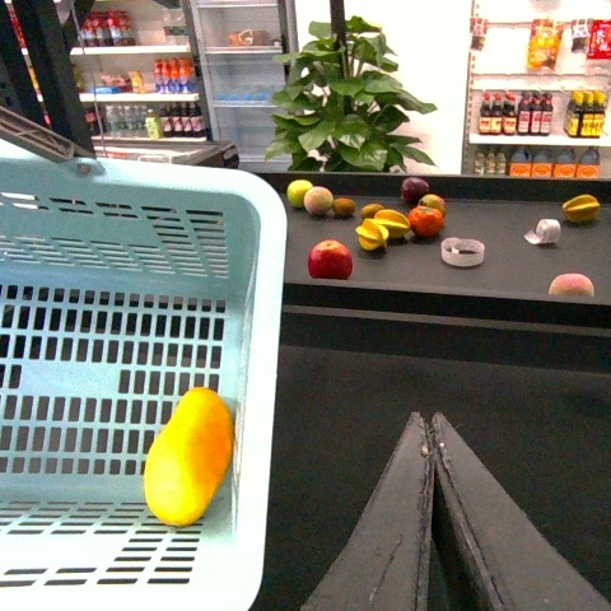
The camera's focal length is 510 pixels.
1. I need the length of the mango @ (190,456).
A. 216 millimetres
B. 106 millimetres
B.
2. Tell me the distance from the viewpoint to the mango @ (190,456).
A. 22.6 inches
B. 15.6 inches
B.
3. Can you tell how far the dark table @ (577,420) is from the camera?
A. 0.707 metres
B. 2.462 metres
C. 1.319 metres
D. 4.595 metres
A.
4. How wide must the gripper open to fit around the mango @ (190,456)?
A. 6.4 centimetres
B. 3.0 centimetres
A.
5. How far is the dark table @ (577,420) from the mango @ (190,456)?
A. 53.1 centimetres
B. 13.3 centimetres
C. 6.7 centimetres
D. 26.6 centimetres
A.
